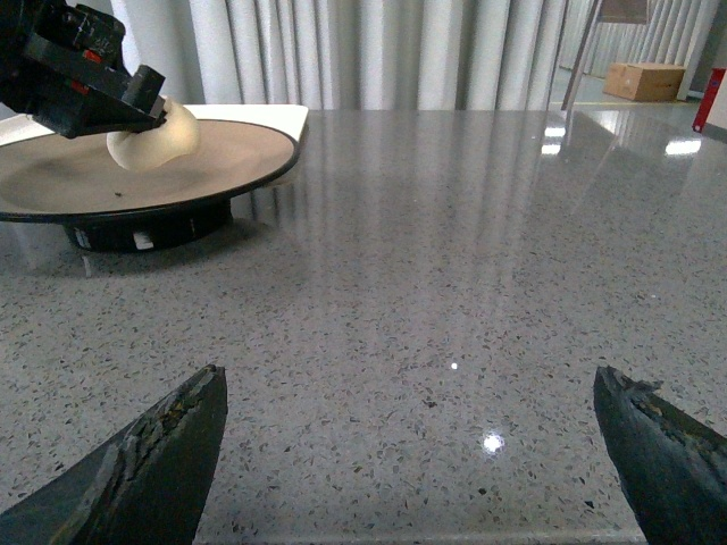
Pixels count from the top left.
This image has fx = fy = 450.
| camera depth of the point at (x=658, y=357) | 203 mm. |
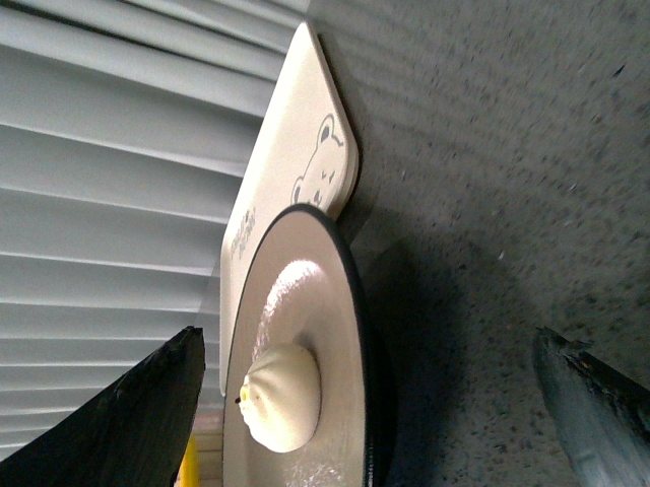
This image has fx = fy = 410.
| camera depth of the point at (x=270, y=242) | 278 mm. |
